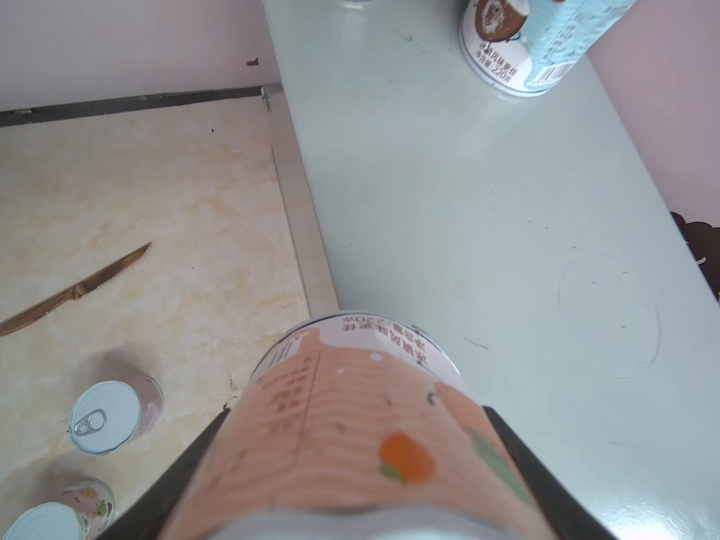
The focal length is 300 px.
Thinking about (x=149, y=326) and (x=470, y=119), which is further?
(x=149, y=326)

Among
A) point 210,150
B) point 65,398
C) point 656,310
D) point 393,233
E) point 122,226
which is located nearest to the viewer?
point 393,233

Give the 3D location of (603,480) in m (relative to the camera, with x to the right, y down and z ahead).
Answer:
(0.109, 0.088, 0.143)

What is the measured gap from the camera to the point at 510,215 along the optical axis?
0.544 feet

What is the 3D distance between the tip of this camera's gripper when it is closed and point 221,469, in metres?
0.05

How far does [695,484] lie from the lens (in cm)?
15.1

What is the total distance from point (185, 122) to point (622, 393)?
24.87 inches

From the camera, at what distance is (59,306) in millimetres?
413

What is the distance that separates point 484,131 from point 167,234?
1.545 ft

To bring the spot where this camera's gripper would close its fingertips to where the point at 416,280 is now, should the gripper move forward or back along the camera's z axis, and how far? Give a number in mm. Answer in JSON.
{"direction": "forward", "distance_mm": 50}

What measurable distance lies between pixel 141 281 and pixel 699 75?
3.281 ft

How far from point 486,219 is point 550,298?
0.05 metres

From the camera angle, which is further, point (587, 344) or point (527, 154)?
point (527, 154)

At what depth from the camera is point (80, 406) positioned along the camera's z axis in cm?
34.6

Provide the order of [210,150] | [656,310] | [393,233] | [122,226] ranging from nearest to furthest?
[393,233]
[656,310]
[122,226]
[210,150]

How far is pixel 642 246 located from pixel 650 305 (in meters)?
0.03

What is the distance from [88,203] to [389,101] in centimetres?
51.7

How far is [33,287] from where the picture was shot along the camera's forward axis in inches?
16.20

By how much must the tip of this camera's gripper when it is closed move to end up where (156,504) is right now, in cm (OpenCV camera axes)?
(-3.7, -0.3, -3.5)

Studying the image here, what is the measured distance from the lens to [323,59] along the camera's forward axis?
0.17 m

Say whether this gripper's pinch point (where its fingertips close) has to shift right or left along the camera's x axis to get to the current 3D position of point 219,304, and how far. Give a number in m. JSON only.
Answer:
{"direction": "left", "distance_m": 0.210}

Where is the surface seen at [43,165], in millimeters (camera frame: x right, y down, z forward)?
(-490, -151, 446)

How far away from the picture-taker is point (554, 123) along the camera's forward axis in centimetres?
18.7

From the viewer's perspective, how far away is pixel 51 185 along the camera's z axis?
0.44m

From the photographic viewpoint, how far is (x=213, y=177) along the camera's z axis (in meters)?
0.49

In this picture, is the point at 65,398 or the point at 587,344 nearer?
the point at 587,344

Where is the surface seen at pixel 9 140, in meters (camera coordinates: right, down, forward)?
(-0.545, -0.188, 0.444)
